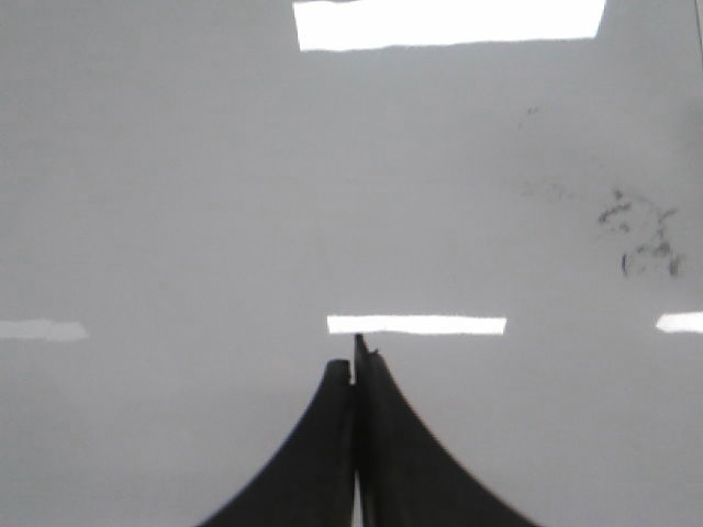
The distance from the board @ [166, 198] to the surface at [174, 374] is twelve centimetres.
In camera coordinates, the board @ [166, 198] has a depth of thirty-eight centimetres.
The distance between the lens and the surface at [562, 320] is thirty-six centimetres.
